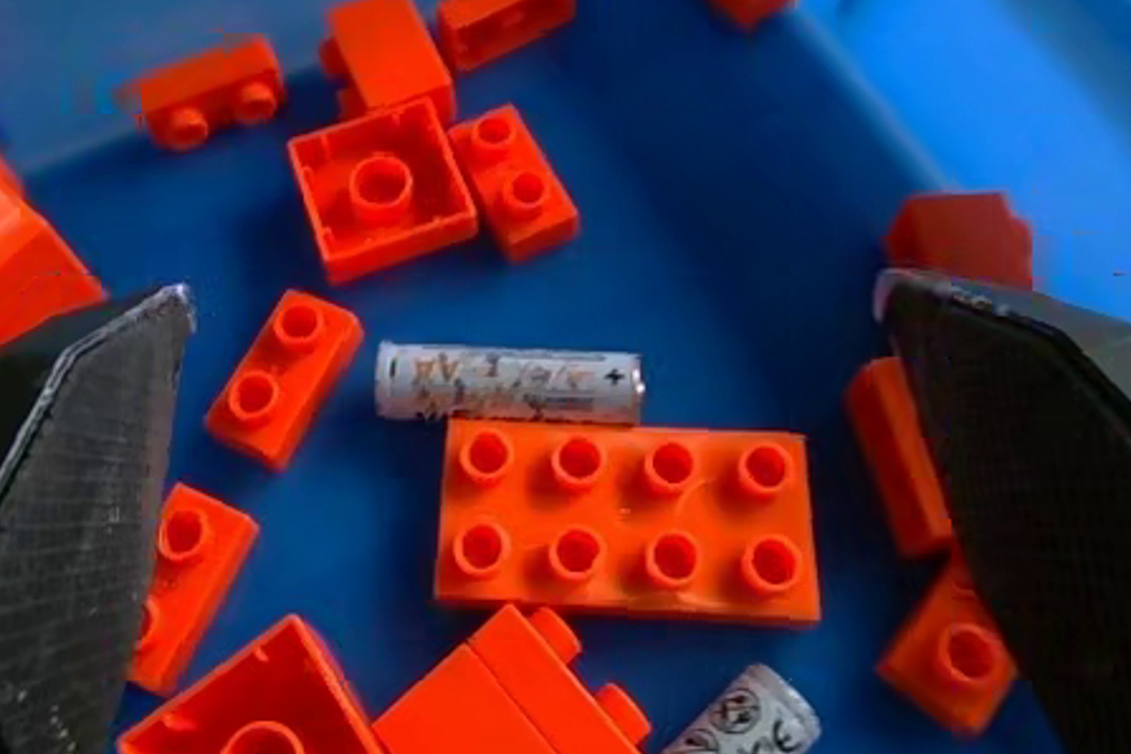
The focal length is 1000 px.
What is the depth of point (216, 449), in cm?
18.6
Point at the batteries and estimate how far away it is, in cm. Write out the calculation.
Position in the image: (507, 380)
Edges: (375, 380), (643, 386)
Apparent size = sqrt((643 - 375)^2 + (386 - 380)^2) = 268 px
Actual size: about 4.7 cm
Distance from the camera = focal length * actual size / apparent size = 1000 * 4.7 / 268 = 17.5 cm
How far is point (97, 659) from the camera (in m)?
0.073
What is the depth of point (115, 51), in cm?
21.1
